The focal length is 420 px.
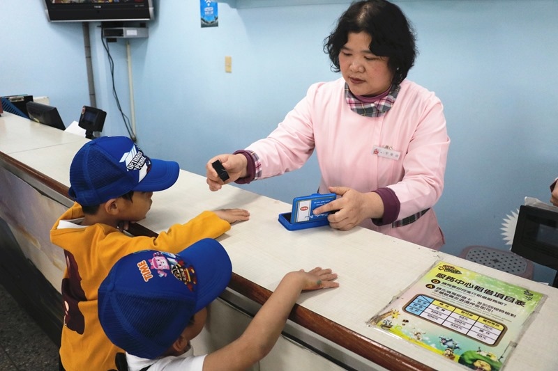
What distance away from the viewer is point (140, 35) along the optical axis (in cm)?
379

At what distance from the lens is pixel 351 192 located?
1118 millimetres

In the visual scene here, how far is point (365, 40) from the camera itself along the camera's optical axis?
1.19 meters

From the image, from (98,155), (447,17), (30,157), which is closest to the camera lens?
(98,155)

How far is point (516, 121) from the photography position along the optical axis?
1946 millimetres

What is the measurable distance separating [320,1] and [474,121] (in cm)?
115

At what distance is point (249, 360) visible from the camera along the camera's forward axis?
766mm

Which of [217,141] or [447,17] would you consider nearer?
[447,17]

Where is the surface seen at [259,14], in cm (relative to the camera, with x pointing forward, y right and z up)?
(291, -13, 117)

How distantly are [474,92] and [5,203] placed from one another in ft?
7.83

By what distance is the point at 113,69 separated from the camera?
4.22 m

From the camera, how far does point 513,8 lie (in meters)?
1.84

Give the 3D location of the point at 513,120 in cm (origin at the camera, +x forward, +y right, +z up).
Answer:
(196, 108, 30)

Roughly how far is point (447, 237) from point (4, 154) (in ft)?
7.09

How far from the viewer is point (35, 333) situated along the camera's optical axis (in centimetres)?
208

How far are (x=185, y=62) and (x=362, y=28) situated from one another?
2681 mm

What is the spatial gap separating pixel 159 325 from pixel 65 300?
0.47m

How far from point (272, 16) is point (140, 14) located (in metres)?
1.45

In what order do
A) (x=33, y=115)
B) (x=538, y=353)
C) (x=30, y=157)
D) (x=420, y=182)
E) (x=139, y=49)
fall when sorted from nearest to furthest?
(x=538, y=353) → (x=420, y=182) → (x=30, y=157) → (x=33, y=115) → (x=139, y=49)

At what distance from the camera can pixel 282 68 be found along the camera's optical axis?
2885 millimetres

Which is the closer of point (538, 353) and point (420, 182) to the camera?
point (538, 353)

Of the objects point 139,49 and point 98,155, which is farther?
point 139,49

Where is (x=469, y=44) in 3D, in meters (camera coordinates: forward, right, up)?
(2.01, 0.90, 0.67)
